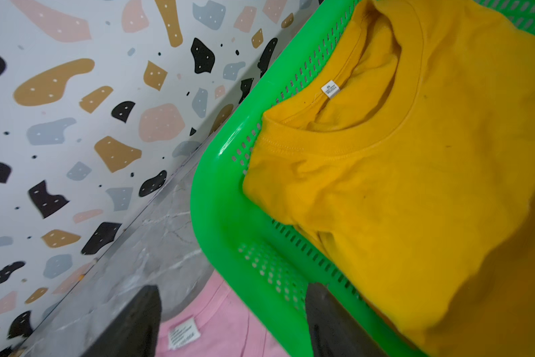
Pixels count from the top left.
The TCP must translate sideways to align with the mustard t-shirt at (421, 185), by 14.1 cm right.
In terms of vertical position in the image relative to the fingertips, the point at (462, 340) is further down.
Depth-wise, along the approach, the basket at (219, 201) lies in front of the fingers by 9.7 cm.
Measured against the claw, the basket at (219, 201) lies left.
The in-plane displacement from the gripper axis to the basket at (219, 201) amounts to 1.3 cm left and 2.5 cm down.
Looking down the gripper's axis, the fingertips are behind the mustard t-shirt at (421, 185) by 8.3 cm.
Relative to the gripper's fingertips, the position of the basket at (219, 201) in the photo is higher.
